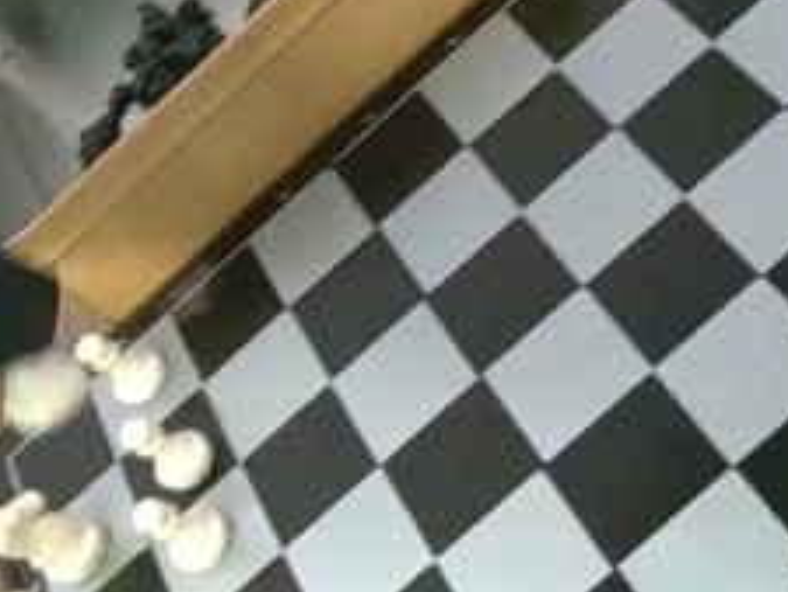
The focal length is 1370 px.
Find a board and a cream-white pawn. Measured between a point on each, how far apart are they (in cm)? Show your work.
Board: at (747, 387), depth: about 28.9 cm
Cream-white pawn: at (194, 534), depth: about 33.9 cm
Gap across the image: about 13.6 cm
Depth gap = 33.9 - 28.9 = 5.0 cm
Distance = sqrt(gap across the image^2 + depth gap^2) = sqrt(13.6^2 + 5.0^2) = 14.5 cm
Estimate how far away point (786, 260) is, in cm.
30.0
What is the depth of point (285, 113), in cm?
38.6
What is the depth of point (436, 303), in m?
0.342
